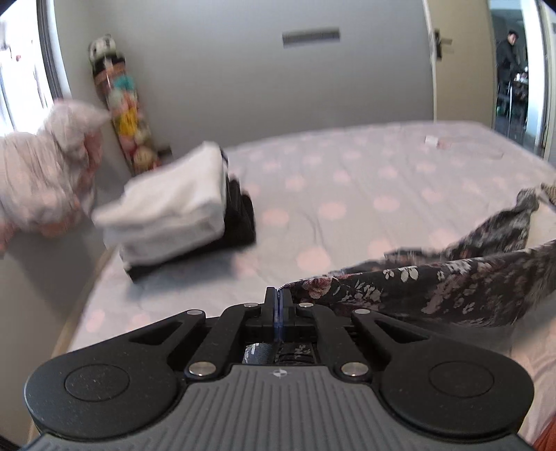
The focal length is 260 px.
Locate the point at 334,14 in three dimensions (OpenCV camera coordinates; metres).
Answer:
(0.399, -1.562, 1.335)

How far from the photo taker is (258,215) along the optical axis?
0.68 meters

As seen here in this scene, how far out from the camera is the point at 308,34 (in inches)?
56.88

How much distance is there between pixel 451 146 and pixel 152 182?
3.487 ft

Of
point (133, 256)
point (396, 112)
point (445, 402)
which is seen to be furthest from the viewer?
point (396, 112)

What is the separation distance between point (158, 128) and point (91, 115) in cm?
73.6

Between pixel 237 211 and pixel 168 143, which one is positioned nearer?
pixel 237 211

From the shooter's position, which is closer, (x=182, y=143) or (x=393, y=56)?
(x=393, y=56)

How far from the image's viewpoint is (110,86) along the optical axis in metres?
1.37

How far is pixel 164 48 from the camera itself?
1426 mm

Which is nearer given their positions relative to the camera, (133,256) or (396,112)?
(133,256)

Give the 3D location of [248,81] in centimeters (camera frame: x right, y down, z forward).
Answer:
(-22.6, -108.7, 164.6)

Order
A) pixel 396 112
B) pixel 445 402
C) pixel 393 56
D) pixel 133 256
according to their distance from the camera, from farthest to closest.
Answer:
1. pixel 396 112
2. pixel 393 56
3. pixel 133 256
4. pixel 445 402

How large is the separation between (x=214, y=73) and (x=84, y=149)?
1052mm

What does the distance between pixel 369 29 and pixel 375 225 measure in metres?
1.74

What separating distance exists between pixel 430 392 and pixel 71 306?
1.60 meters

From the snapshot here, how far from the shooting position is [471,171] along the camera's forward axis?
67.1 cm

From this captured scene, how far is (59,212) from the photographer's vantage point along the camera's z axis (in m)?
0.76

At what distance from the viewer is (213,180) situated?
0.46 meters

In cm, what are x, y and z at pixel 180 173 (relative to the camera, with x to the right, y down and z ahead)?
(-22.1, -12.6, 53.7)

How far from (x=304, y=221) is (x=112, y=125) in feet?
6.04

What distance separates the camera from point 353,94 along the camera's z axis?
1.69m

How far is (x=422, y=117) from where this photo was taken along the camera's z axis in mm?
1736
